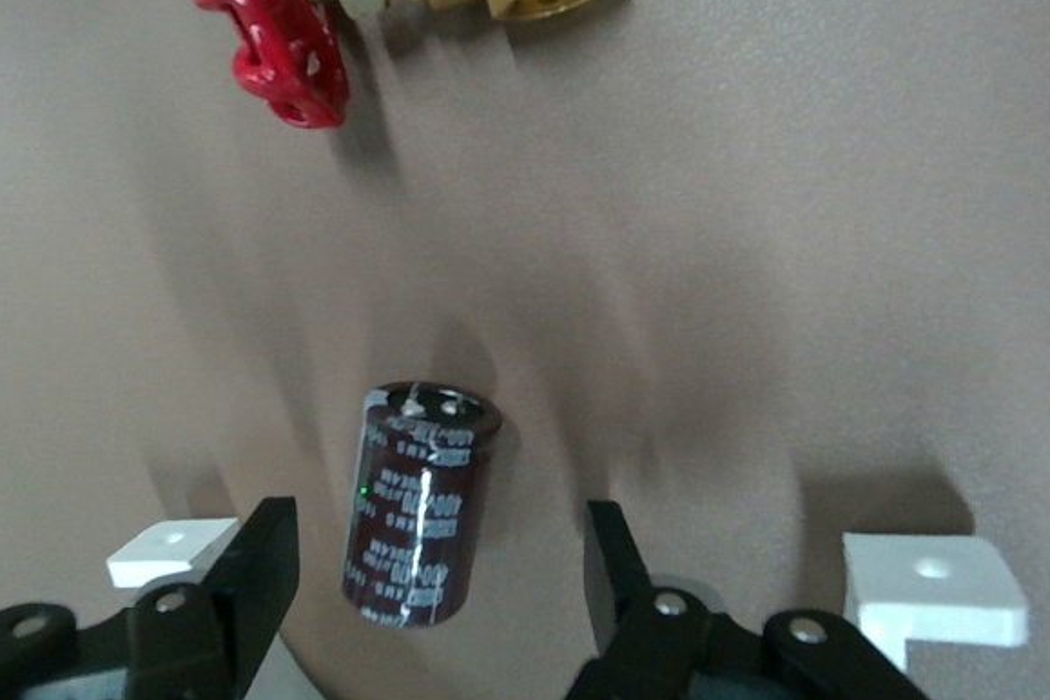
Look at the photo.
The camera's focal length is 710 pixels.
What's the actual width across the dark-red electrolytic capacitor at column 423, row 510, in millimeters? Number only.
28

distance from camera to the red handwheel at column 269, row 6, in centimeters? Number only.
12.2

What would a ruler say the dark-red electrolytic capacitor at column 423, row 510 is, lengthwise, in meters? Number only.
0.053

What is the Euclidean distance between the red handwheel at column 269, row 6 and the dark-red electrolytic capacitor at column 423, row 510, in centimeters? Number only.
10.1

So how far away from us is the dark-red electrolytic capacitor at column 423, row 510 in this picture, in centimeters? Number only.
14.6

